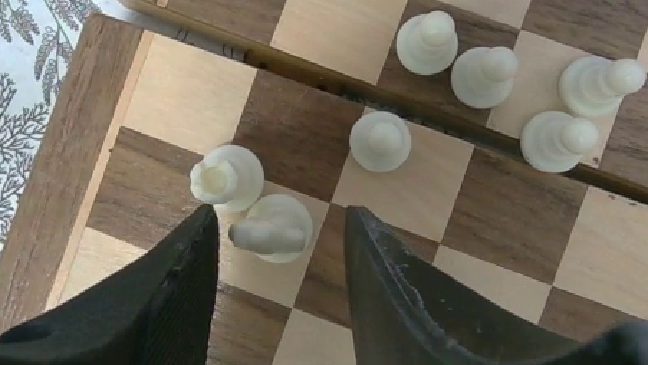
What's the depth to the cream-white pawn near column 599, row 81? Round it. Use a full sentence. The cream-white pawn near column 599, row 81 appears at a camera distance of 6 inches.
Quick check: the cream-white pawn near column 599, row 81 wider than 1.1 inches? No
